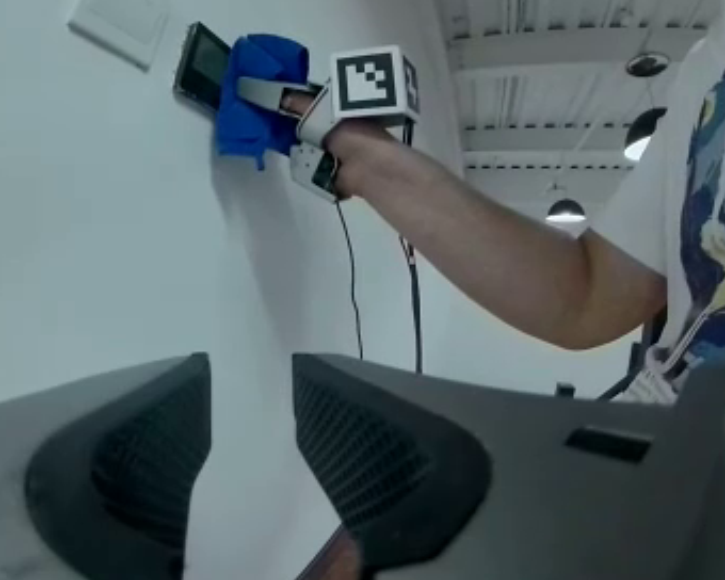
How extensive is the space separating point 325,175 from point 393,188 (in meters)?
0.07

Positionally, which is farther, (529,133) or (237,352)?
(529,133)

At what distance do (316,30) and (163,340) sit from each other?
23.29 inches

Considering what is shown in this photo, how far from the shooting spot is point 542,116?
3645 millimetres

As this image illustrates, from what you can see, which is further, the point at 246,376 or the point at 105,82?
the point at 246,376

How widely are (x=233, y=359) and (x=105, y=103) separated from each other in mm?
350

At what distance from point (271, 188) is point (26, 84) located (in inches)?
13.21

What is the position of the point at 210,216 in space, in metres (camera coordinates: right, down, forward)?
(-0.170, -0.079, 0.330)

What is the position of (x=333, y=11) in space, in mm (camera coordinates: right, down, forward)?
(-18, -584, 533)

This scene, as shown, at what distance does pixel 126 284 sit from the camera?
0.25m

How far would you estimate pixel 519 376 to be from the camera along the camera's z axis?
2053 millimetres

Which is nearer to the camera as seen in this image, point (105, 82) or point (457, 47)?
point (105, 82)

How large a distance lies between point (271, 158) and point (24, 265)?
0.34m

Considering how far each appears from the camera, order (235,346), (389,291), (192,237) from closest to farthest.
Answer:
1. (192,237)
2. (235,346)
3. (389,291)

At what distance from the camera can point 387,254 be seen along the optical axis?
3.282 feet

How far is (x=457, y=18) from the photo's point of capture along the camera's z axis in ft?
7.69

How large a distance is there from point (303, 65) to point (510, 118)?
14.581ft

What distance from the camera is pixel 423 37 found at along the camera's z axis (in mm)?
1452

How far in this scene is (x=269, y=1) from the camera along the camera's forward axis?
346 millimetres

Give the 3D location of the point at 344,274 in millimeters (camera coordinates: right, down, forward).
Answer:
(-38, -34, 718)

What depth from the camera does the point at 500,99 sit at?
134.11 inches

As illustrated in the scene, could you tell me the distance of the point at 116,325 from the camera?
24.5 cm

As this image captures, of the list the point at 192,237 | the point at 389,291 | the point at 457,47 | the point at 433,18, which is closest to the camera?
the point at 192,237
